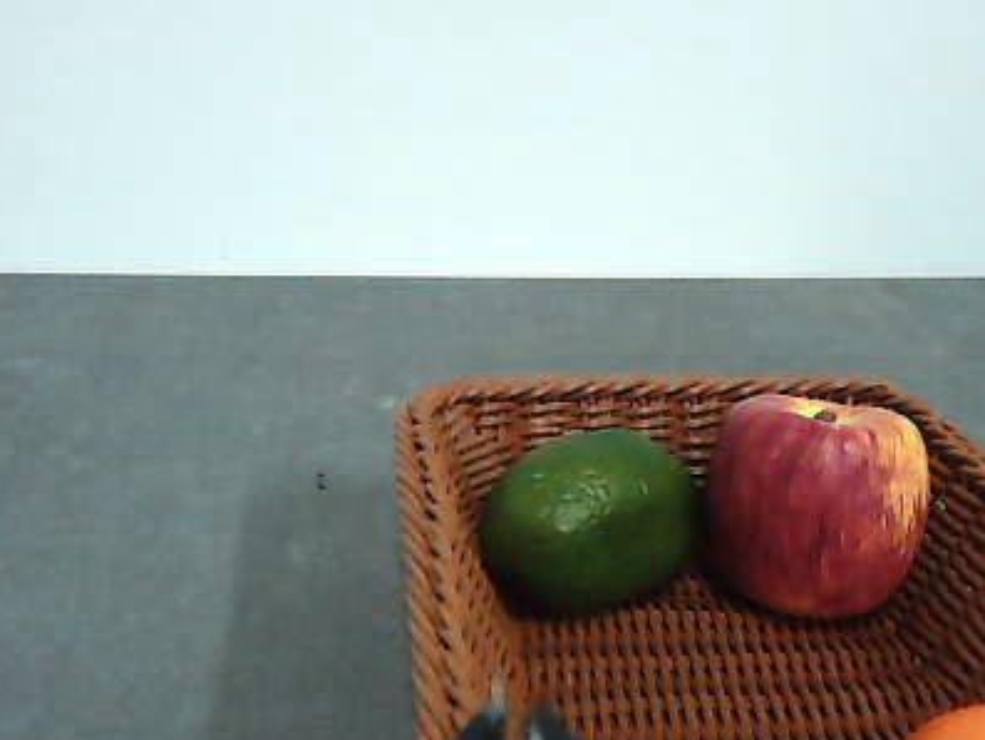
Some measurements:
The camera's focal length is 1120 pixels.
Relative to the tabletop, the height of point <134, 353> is 0 centimetres.
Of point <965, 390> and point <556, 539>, point <965, 390> is lower.
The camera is 22 centimetres above the tabletop.
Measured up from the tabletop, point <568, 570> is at 4 centimetres.
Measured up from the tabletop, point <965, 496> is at 6 centimetres.
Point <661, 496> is 5 centimetres above the tabletop.
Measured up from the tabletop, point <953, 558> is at 4 centimetres.
